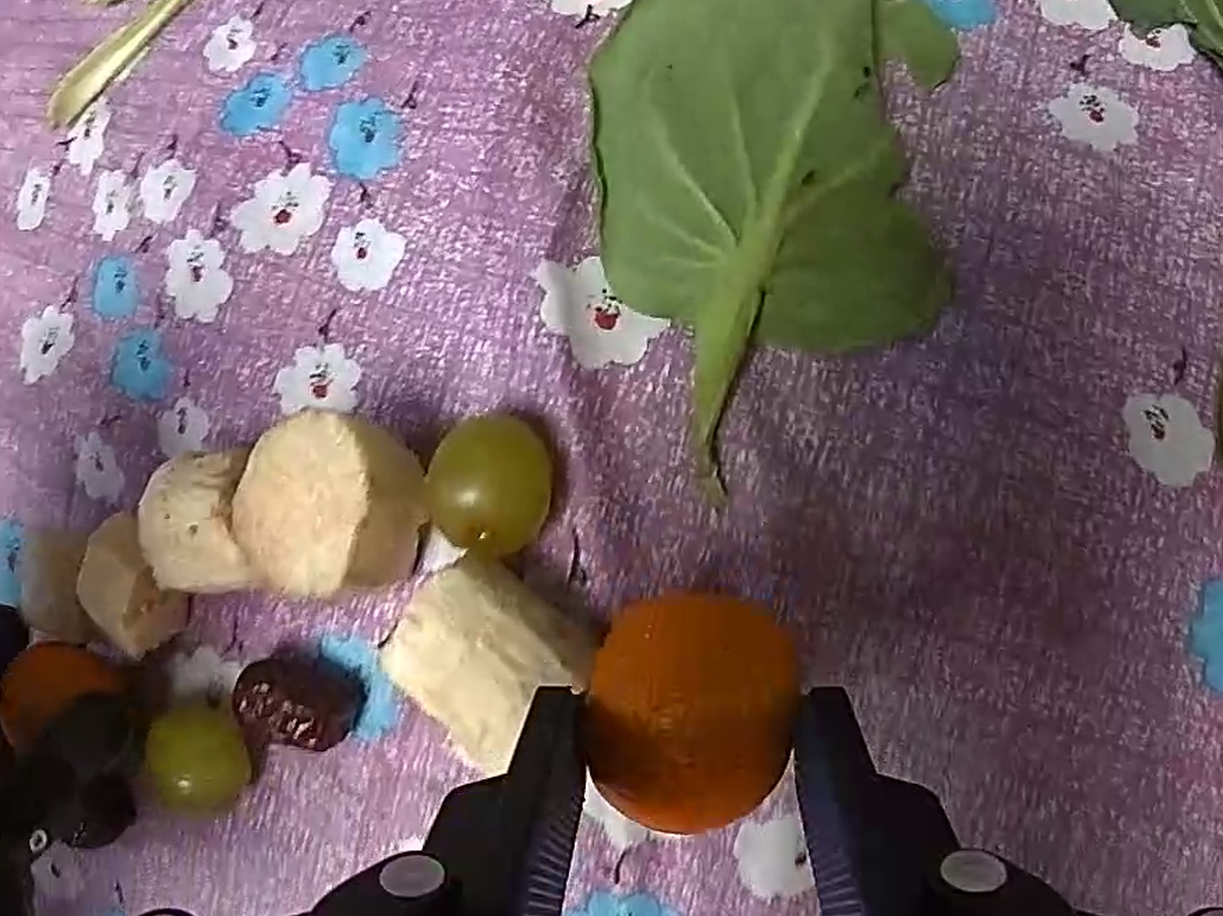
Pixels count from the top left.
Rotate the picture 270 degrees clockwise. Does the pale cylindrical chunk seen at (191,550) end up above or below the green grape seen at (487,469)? Below
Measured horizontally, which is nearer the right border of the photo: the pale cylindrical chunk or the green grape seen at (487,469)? The green grape
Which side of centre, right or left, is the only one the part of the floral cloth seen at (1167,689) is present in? Right
